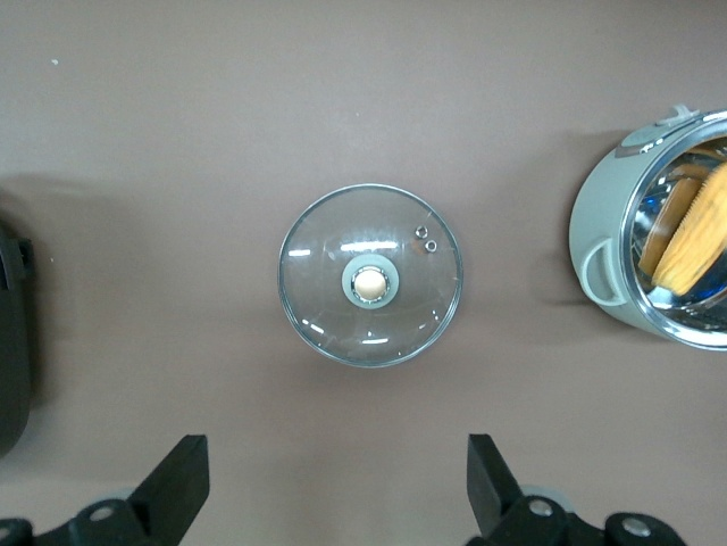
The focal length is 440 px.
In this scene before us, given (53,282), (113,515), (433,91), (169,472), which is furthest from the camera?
(53,282)

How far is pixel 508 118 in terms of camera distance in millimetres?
541

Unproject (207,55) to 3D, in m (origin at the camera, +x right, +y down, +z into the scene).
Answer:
(-0.195, -0.271, 0.532)

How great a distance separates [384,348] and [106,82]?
48.3 cm

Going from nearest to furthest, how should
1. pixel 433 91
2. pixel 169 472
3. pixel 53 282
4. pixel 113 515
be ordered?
pixel 113 515, pixel 169 472, pixel 433 91, pixel 53 282

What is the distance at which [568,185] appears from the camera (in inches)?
21.78

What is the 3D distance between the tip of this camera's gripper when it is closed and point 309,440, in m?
0.482

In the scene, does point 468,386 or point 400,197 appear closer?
point 400,197

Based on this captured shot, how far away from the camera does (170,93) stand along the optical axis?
540mm

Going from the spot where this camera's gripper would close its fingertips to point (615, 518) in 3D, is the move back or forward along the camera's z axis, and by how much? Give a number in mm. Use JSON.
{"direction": "back", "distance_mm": 65}

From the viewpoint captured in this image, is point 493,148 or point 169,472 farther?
point 493,148

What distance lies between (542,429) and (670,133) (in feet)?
1.303

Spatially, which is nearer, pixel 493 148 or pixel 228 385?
pixel 493 148

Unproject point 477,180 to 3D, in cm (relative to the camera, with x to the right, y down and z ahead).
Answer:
(13.9, -12.3, 55.3)

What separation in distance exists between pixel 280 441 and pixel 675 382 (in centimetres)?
54.9

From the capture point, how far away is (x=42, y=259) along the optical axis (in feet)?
1.885

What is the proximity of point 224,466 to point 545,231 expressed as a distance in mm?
544

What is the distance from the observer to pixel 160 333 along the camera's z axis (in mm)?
589

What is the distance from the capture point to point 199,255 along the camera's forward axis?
57.2cm

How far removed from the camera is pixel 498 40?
0.526 meters

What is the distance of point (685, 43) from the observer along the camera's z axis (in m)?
0.525

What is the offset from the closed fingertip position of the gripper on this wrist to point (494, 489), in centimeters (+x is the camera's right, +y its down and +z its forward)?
(4.4, -0.6, -4.8)

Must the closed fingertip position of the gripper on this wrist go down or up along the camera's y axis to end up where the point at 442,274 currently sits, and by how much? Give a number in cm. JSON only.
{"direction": "up", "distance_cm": 6.6}

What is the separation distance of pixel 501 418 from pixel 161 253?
0.507 m

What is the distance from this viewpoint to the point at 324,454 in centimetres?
61.5

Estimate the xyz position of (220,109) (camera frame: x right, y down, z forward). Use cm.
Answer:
(-18.1, -20.8, 54.2)

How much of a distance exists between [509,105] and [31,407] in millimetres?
757
